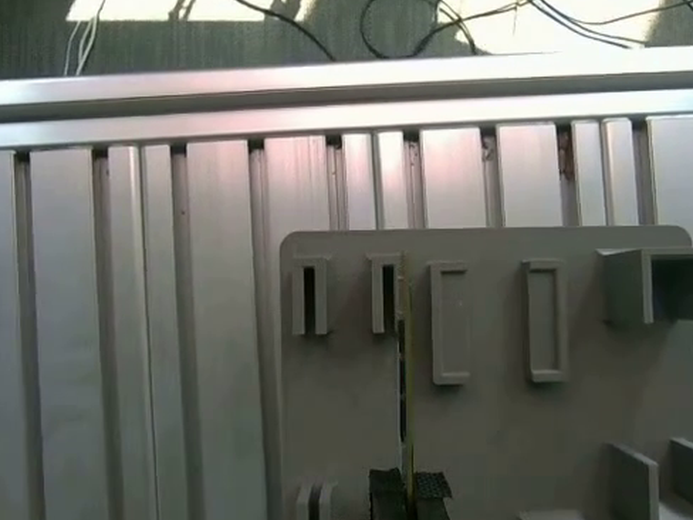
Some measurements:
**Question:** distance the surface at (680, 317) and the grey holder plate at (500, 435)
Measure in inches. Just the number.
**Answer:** 4.1

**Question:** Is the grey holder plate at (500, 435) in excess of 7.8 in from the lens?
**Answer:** Yes

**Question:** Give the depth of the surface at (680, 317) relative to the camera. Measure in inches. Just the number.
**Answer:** 10.4

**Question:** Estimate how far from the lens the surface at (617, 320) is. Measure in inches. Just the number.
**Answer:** 10.3

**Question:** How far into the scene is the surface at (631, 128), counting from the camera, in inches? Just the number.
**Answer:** 11.3

